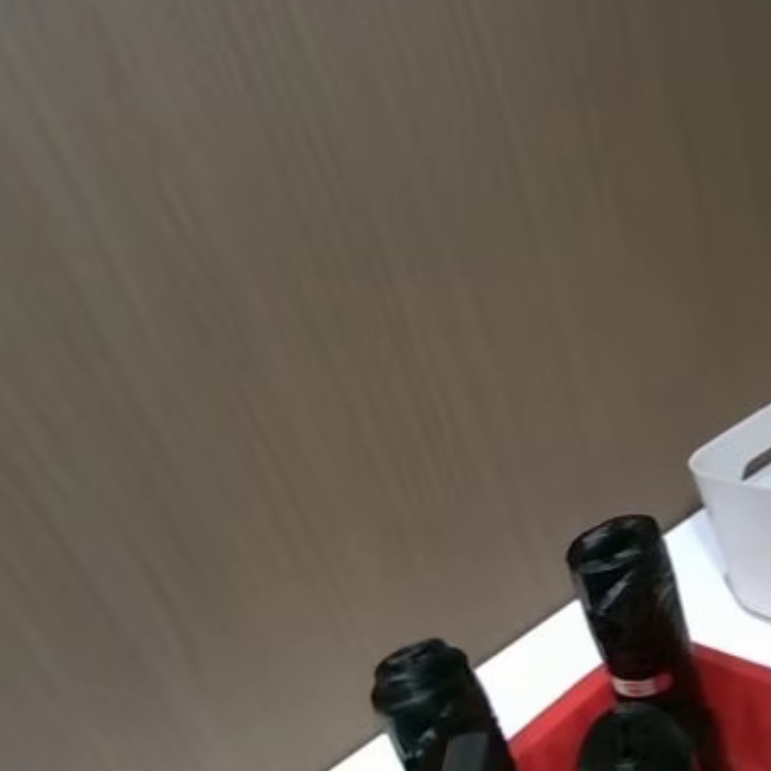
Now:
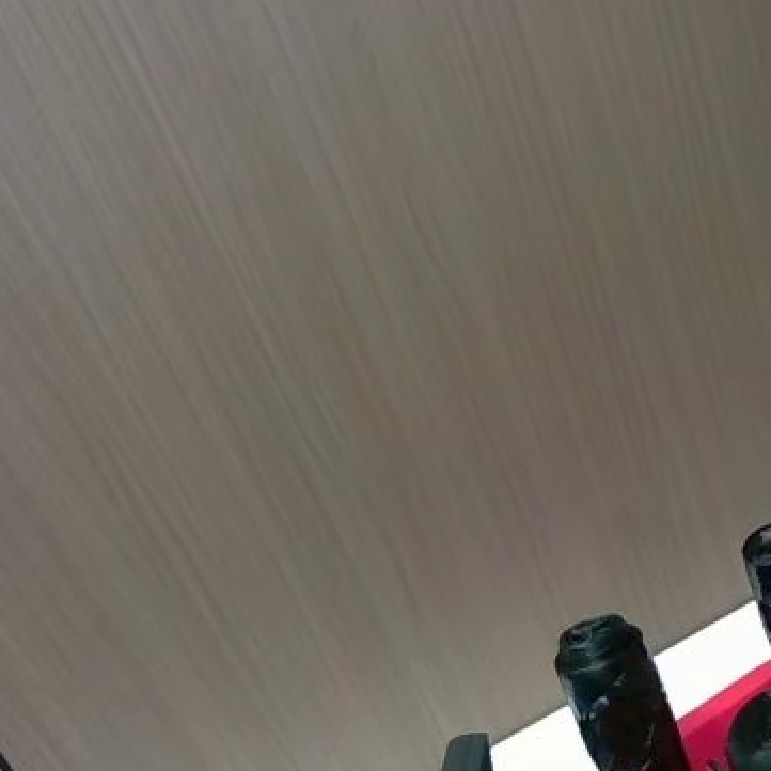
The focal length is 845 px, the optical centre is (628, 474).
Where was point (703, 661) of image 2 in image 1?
[522, 676]
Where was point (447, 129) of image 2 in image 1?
[203, 107]
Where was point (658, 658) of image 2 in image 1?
[483, 682]
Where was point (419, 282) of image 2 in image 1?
[178, 282]
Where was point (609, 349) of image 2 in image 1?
[403, 353]
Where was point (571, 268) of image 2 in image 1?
[356, 266]
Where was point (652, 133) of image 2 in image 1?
[438, 123]
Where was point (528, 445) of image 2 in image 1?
[318, 461]
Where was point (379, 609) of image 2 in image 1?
[148, 659]
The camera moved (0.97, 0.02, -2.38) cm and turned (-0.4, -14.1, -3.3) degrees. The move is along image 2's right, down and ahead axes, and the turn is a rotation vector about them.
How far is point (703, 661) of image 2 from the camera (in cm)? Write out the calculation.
Same point in image 1: (522, 676)
Lens distortion: small
Corrected for the turn = (522, 676) rotated by (0.4, 14.1, 3.3) degrees = (720, 669)
Parallax in x = 720 - 703 = 17 px
Pixels from centre = 720 - 628 = 92 px
Depth = (focal length * move right - pixels from centre * move ahead) / parallax = (845 * 0.97 - 92 * (-2.38)) / 17 = (819.65 - (-218.96)) / 17 = 1038.61 / 17 = 61.1 cm
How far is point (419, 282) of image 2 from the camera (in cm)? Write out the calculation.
Same point in image 1: (178, 282)
Lens distortion: small
Corrected for the turn = (178, 282) rotated by (0.4, 14.1, 3.3) degrees = (428, 276)
Parallax in x = 428 - 419 = 9 px, too small to triangulate
Depth by eye ≈ 51.7 cm
